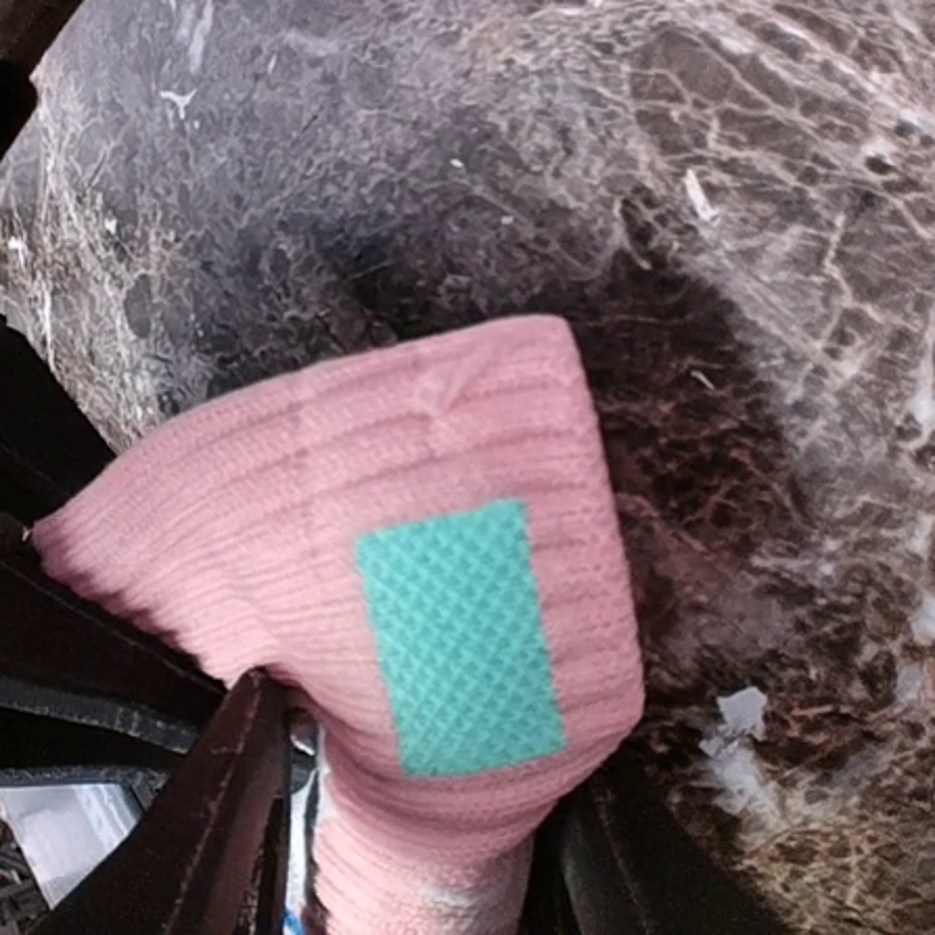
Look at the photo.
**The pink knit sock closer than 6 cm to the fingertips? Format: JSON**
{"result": true}

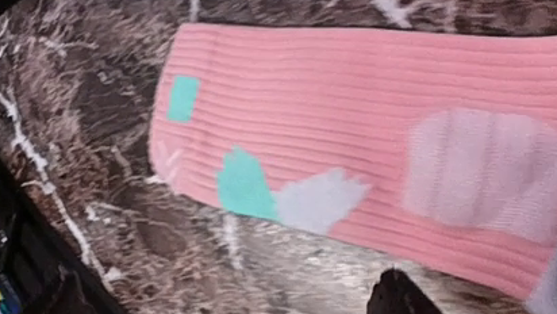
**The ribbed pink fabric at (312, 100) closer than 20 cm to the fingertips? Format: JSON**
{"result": true}

